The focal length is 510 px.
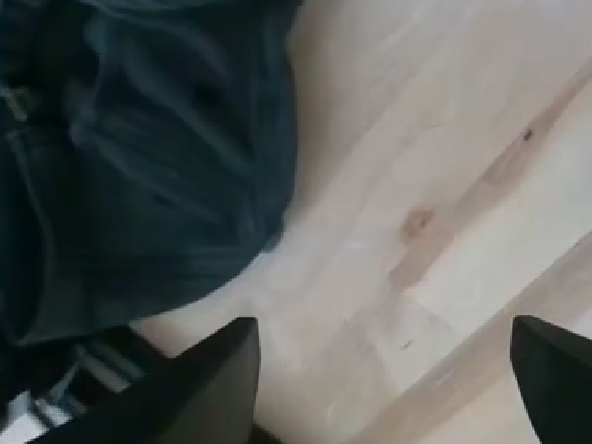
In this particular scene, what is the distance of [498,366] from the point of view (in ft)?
0.767

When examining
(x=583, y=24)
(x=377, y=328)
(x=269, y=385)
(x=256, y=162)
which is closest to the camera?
(x=583, y=24)

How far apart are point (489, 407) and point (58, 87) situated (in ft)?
0.827

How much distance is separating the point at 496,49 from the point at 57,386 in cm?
28.2

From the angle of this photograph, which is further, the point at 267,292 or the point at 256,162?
the point at 267,292

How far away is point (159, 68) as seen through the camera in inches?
8.15

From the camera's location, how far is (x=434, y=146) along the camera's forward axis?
206 mm

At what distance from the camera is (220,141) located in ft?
0.695

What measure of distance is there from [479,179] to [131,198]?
0.155m

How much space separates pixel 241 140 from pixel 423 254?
3.71 inches

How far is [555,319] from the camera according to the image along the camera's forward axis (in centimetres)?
21.5

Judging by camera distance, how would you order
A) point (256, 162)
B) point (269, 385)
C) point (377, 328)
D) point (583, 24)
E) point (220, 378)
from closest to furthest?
point (220, 378)
point (583, 24)
point (256, 162)
point (377, 328)
point (269, 385)

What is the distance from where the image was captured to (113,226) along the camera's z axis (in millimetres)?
247

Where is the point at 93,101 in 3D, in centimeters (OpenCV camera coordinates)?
(-8.6, -5.1, 22.5)

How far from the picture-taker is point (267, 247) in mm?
247

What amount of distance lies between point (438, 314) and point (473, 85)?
105 millimetres

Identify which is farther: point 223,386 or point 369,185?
point 369,185

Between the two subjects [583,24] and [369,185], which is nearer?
[583,24]

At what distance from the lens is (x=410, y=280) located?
0.766ft

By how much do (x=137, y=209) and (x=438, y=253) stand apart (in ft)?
0.459

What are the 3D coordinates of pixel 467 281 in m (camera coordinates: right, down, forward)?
(0.077, 0.027, 0.224)

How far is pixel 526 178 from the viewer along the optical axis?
19.8 cm

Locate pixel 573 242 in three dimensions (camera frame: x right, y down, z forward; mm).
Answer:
(114, 8, 200)
